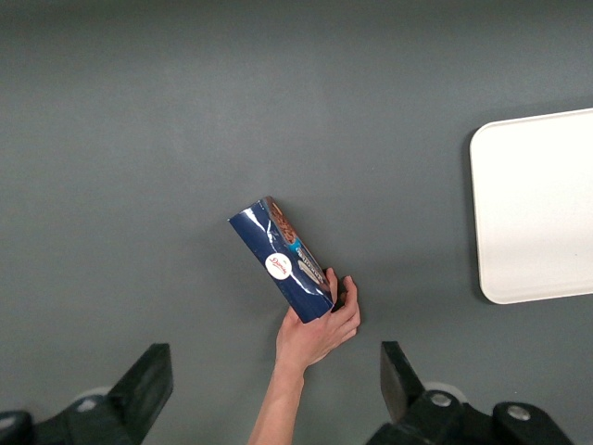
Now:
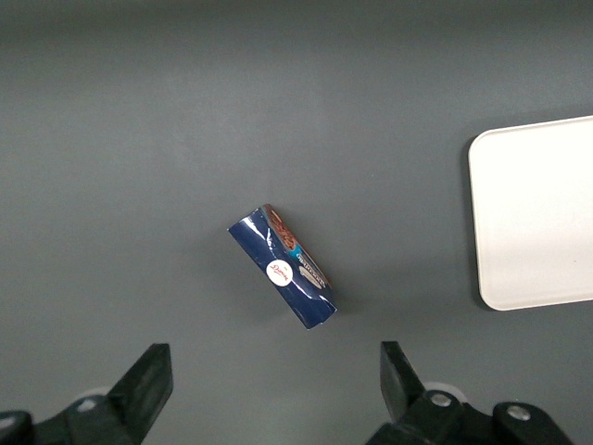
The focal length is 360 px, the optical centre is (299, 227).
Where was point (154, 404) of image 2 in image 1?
on the gripper
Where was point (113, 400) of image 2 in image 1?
on the gripper
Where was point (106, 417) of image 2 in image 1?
on the gripper
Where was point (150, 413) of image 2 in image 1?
on the gripper
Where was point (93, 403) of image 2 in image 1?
on the gripper
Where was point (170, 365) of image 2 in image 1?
on the gripper
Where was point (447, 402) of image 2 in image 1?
on the gripper
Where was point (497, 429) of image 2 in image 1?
on the gripper
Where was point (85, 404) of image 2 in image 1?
on the gripper
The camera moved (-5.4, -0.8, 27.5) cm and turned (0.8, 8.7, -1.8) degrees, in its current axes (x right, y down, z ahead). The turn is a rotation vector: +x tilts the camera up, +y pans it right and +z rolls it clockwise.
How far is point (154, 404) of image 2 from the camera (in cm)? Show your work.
Match in image 1: it moves with the camera, so can't triangulate
Depth by eye ≈ 13.3 cm
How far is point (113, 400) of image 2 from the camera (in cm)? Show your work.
Match in image 1: it moves with the camera, so can't triangulate
Depth by eye ≈ 11.2 cm
